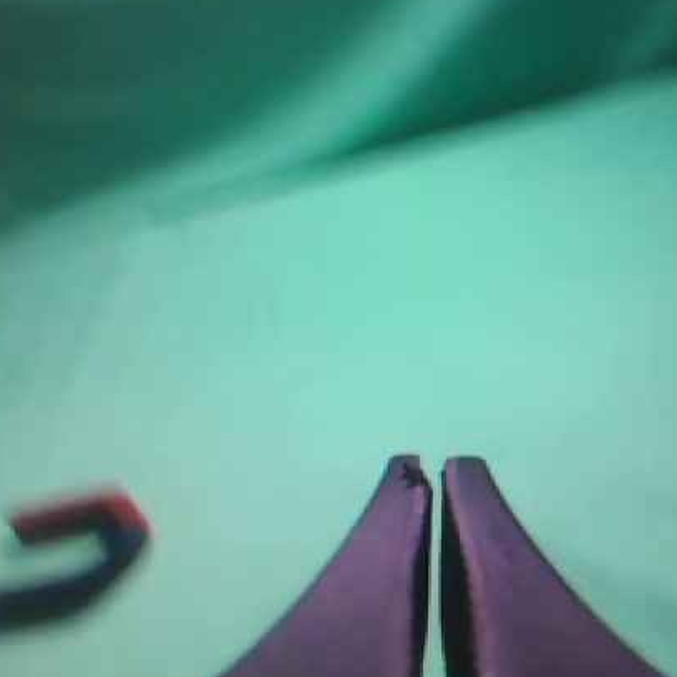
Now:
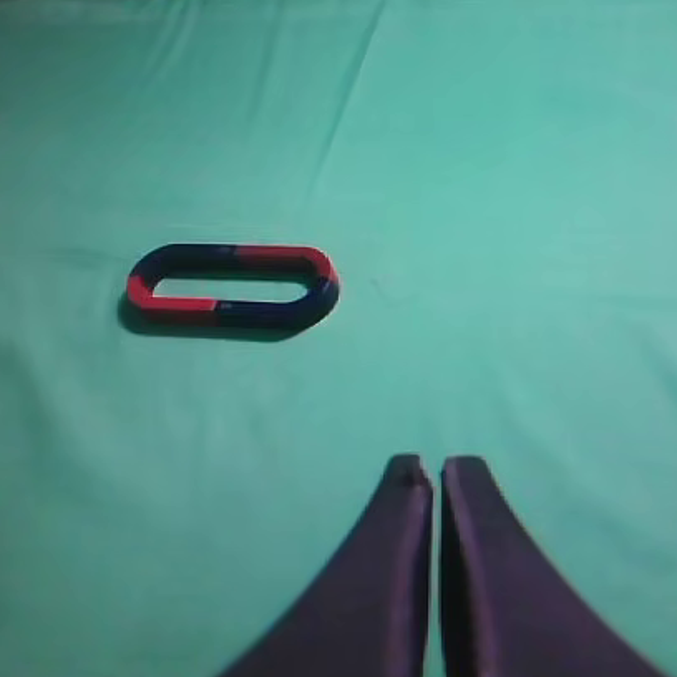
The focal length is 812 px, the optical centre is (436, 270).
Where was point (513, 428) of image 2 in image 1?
hidden
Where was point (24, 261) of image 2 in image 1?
out of view
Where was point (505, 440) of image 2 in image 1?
hidden
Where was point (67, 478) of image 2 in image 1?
out of view
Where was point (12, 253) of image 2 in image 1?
out of view
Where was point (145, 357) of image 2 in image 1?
out of view
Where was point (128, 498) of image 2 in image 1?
out of view
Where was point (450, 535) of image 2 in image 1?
on the gripper
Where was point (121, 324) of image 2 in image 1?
out of view
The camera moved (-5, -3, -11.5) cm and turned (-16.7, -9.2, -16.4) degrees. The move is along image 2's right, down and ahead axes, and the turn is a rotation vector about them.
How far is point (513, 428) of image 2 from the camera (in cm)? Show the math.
In image 1: hidden, so can't triangulate
Estimated depth ≈ 48.7 cm
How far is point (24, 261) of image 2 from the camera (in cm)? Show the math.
In image 1: out of view, so can't triangulate
Estimated depth ≈ 64.2 cm
